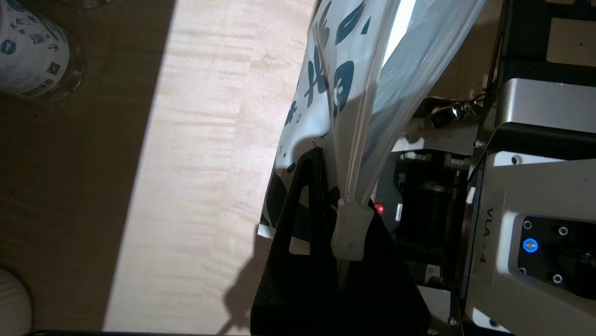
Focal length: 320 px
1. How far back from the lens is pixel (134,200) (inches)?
Close to 10.6 inches.
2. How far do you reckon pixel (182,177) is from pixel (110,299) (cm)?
Around 12.0 centimeters.
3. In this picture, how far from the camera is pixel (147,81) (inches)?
10.9 inches from the camera.
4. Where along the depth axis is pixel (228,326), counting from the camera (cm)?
Maybe 25.9 centimeters.
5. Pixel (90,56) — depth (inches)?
Estimated at 11.1 inches.
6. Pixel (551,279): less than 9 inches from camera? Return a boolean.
false
